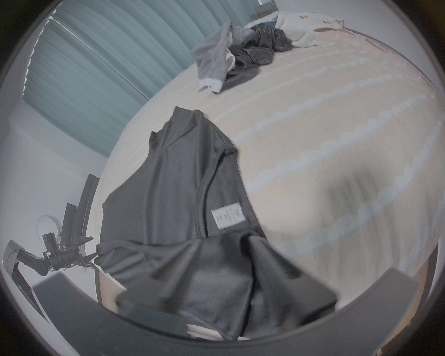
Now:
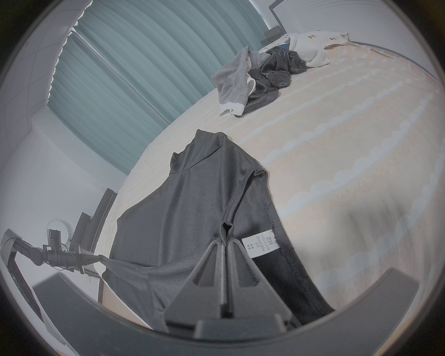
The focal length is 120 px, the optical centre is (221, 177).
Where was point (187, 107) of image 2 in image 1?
[167, 82]
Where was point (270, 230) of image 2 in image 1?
[238, 203]
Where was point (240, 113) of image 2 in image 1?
[218, 90]
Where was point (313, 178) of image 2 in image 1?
[279, 157]
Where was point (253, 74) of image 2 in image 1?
[233, 50]
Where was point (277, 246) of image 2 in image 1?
[243, 218]
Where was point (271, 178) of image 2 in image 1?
[241, 155]
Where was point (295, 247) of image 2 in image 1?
[259, 219]
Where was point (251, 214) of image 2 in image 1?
[222, 189]
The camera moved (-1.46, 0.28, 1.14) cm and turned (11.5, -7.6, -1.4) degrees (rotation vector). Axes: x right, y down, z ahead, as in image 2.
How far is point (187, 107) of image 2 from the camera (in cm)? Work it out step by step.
Match in image 1: (167, 82)
Lens distortion: too large to triangulate
Estimated depth ≈ 139.4 cm
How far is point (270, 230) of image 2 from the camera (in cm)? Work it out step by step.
Match in image 1: (238, 203)
Lens distortion: too large to triangulate
Estimated depth ≈ 10.8 cm
